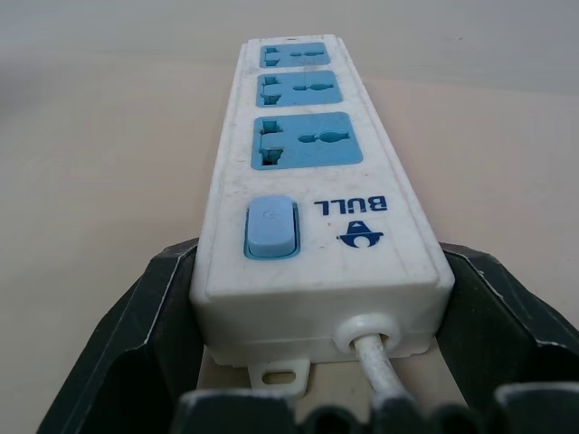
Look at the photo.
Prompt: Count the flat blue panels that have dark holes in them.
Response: Three panels

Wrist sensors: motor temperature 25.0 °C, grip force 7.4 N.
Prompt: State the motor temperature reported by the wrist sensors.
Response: The motor temperature is 25.0 °C.

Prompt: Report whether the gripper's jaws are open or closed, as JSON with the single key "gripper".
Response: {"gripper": "open"}

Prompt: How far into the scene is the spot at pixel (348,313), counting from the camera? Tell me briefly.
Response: It's about 7.6 centimetres away.

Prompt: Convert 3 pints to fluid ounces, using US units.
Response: 48 fluid ounces

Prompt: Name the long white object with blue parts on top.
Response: A power strip

